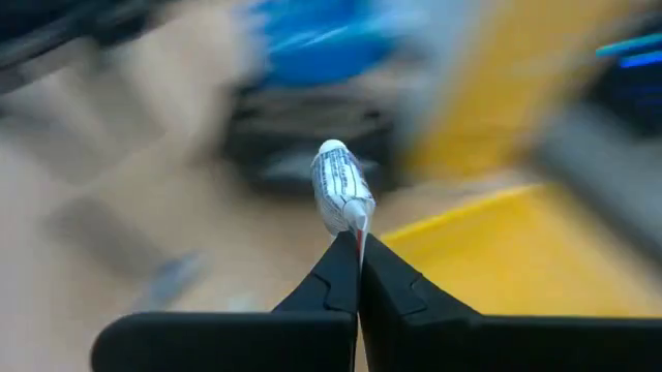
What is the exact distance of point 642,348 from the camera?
0.036 m

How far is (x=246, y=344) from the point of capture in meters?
0.035

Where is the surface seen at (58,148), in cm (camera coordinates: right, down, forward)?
(-24.0, -3.6, 29.6)

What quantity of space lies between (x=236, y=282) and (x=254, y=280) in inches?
0.52

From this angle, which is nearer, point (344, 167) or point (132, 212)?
point (344, 167)

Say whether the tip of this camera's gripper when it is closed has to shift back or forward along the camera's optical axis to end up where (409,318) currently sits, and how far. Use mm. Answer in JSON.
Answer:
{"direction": "back", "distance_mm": 51}

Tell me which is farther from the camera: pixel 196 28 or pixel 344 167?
pixel 196 28

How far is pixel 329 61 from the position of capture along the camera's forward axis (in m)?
0.393

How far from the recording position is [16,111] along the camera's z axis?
316 mm

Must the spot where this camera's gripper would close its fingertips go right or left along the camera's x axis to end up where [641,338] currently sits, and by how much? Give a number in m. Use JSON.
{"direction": "right", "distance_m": 0.023}

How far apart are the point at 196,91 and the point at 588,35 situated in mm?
350

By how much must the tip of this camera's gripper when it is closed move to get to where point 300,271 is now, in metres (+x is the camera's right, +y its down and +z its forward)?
(-0.032, 0.044, 0.147)

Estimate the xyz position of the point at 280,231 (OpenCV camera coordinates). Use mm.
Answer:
(-39, 35, 275)

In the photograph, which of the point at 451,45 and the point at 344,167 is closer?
the point at 344,167

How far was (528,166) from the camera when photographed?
0.360 meters

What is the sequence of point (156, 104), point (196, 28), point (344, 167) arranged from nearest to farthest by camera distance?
point (344, 167) < point (156, 104) < point (196, 28)

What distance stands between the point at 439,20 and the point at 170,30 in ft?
1.223

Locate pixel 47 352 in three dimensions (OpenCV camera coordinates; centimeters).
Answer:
(-16.8, 9.8, 19.9)

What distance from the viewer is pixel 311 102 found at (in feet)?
1.052

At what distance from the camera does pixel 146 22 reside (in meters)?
0.243

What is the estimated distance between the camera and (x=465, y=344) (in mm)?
40

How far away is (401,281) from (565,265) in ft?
0.792

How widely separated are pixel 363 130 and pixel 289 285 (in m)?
0.155

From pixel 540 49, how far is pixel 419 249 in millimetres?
151

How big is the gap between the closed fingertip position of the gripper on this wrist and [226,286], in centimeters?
16.4

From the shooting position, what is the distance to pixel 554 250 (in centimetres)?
25.2

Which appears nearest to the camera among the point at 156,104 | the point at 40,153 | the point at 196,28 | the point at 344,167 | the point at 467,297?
the point at 344,167
